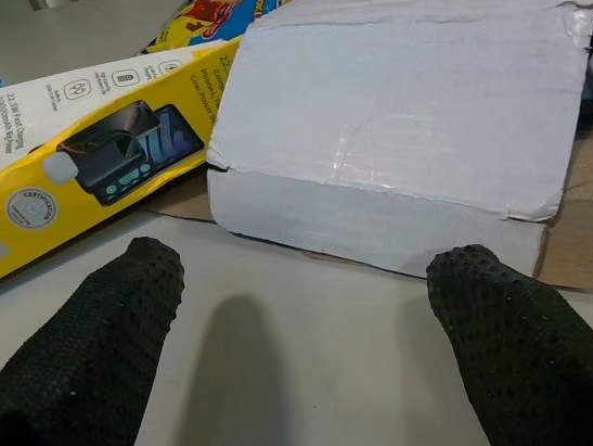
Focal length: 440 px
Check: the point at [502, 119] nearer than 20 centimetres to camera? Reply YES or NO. YES.
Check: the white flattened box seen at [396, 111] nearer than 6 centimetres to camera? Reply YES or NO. NO.
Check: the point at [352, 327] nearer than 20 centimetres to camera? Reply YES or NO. YES.
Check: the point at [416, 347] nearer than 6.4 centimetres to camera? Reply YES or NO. NO.
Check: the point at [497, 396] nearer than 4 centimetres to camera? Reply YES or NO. NO.
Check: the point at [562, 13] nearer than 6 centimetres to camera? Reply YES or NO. NO.
